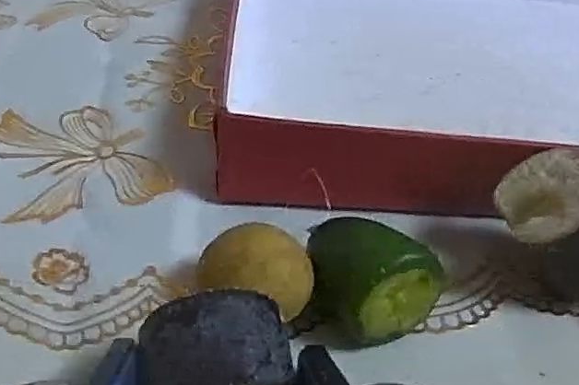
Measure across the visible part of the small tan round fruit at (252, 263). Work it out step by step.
Real size ≈ 2.9 cm
Edges: (206, 246), (312, 286)
Size in pixels = √((312 - 206)² + (286 - 246)²) = 113 px
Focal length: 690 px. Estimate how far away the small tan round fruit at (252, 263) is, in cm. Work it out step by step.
Depth = focal length · real size / size in pixels = 690 · 2.9 / 113 = 17.7 cm
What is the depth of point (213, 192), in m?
0.228
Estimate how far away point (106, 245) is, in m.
0.208
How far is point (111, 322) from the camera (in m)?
0.185
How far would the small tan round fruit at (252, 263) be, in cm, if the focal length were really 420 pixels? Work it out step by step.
Depth = focal length · real size / size in pixels = 420 · 2.9 / 113 = 10.8 cm
